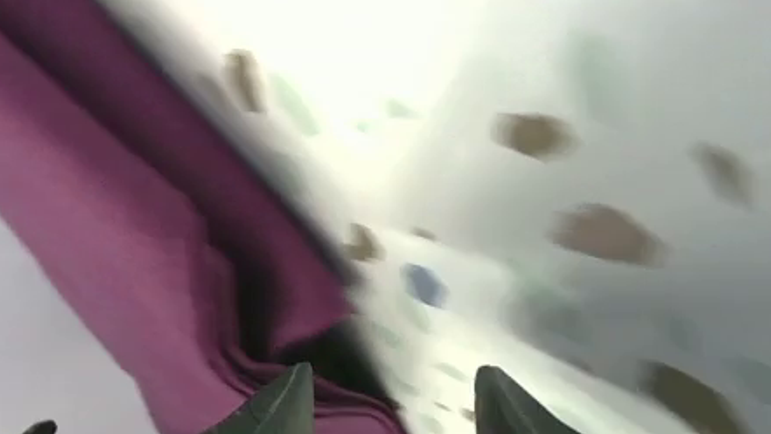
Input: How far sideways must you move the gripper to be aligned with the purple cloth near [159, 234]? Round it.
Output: 6 centimeters to the left
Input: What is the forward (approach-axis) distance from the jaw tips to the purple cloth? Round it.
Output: 4 centimeters
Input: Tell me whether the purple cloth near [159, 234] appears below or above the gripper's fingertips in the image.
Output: above
